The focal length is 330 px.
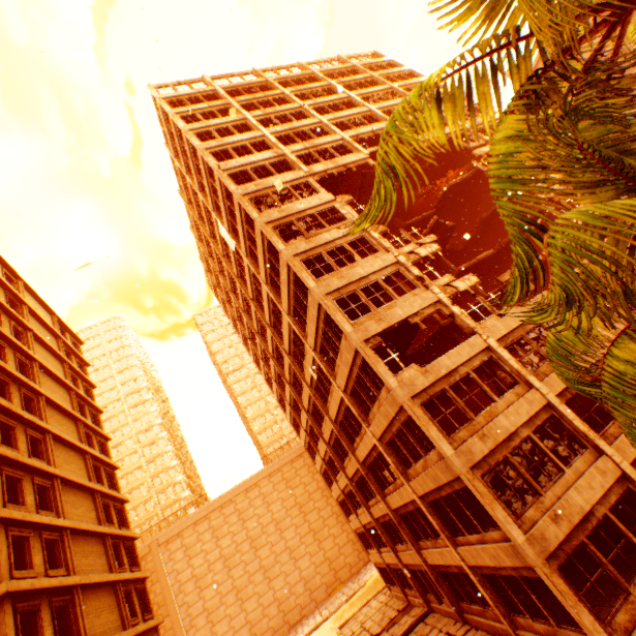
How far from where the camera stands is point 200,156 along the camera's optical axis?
910 inches

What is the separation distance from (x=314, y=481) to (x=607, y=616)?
46582 mm

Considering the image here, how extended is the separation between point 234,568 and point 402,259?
4883 centimetres

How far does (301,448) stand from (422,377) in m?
45.9

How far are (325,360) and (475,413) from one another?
56.1 feet

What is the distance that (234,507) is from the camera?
161ft

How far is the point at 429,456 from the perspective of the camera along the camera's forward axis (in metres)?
13.0

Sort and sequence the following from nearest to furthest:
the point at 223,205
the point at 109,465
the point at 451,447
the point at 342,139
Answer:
the point at 451,447, the point at 223,205, the point at 342,139, the point at 109,465

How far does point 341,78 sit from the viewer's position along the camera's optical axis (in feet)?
113

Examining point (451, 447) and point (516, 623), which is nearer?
point (451, 447)

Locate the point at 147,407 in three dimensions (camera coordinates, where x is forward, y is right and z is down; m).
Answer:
(66.42, -34.36, 18.08)

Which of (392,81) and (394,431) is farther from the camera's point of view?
(392,81)

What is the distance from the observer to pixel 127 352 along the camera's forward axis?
241 feet

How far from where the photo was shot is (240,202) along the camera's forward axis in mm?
19651

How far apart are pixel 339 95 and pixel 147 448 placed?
6457 cm

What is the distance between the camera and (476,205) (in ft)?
104

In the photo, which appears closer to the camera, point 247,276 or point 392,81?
point 247,276

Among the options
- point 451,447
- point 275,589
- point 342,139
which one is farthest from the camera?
point 275,589

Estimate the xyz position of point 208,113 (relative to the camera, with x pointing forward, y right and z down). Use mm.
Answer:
(26332, -8762, -16344)

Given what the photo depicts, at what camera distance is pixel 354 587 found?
38.2 metres

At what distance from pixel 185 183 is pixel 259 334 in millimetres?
16584

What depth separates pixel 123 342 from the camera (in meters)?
74.7

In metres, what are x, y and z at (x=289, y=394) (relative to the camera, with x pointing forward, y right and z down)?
(31.06, -2.74, 7.18)
